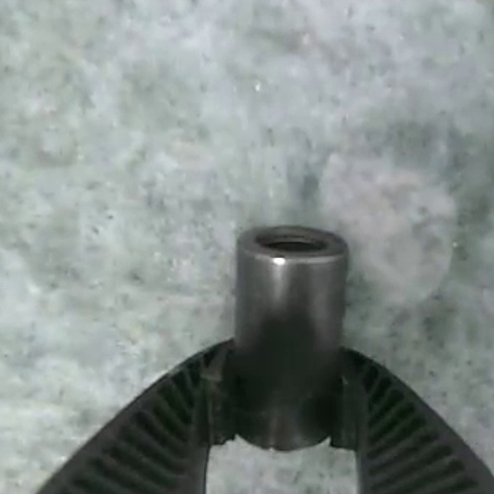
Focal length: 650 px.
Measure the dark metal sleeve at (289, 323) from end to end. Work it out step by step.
Physical size ~ 4.1 cm
Endpoints: (284, 449), (293, 227)
Apparent size = sqrt((293 - 284)**2 + (449 - 227)**2) = 222 px
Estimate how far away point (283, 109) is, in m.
0.13
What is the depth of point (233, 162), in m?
0.13
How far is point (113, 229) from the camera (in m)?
0.13
